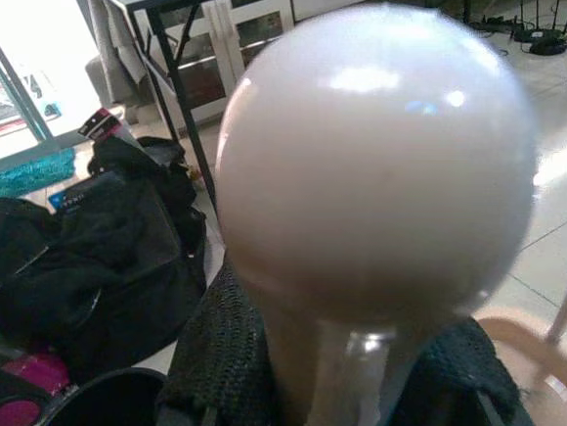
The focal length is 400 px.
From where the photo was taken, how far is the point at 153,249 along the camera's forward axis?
2.773ft

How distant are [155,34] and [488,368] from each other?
85.9 centimetres

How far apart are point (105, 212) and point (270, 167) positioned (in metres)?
0.97

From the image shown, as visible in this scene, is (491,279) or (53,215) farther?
(53,215)

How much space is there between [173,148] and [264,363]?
1268 millimetres

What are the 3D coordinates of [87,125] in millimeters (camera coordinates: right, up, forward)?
(-556, 247, 1123)

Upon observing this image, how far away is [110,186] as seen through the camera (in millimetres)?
1027

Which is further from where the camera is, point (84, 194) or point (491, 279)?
point (84, 194)

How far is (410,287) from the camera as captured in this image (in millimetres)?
54

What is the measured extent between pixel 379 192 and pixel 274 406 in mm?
37

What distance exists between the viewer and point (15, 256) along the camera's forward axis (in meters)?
0.75

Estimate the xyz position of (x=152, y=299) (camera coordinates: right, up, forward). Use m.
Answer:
(-0.270, -0.179, 0.825)

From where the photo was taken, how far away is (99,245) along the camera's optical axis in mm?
813

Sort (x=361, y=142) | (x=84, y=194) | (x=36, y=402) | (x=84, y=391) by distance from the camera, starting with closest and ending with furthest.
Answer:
(x=361, y=142), (x=84, y=391), (x=36, y=402), (x=84, y=194)

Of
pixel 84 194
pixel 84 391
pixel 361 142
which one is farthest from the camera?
pixel 84 194

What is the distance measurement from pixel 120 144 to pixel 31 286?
0.51 m

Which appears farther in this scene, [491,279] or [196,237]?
[196,237]

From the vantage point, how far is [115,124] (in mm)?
1110

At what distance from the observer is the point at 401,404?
0.06 m

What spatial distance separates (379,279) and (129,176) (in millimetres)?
1110

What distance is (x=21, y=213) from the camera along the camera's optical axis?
2.691 feet

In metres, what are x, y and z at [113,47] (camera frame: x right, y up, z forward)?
(-0.692, 0.675, 1.608)

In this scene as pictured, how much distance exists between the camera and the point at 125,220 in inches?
35.69
